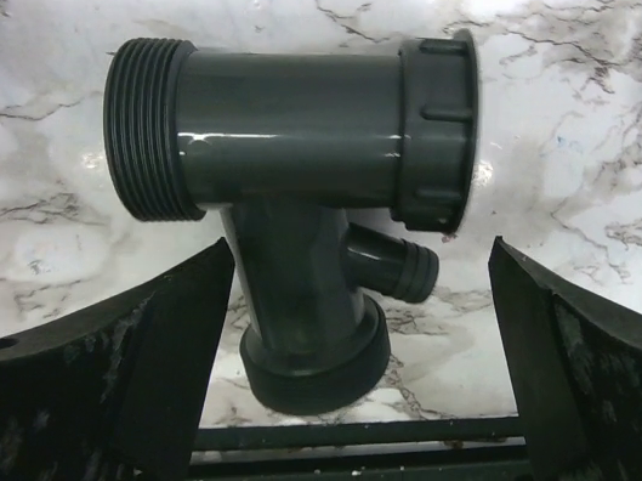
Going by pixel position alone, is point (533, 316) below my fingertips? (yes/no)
Yes.
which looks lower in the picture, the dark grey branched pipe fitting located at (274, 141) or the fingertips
The fingertips.
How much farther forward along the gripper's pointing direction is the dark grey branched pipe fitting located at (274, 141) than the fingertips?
Approx. 15 millimetres.
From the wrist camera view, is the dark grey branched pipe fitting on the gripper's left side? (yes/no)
Yes.
